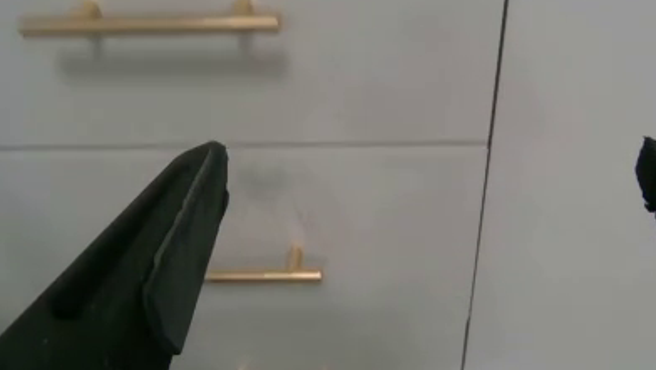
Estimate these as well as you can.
distance from camera to the spot at pixel <29, 164>? Answer: 413 mm
distance from camera to the spot at pixel <35, 71>? Answer: 352 mm
distance from camera to the spot at pixel <454, 52>? Answer: 314 mm
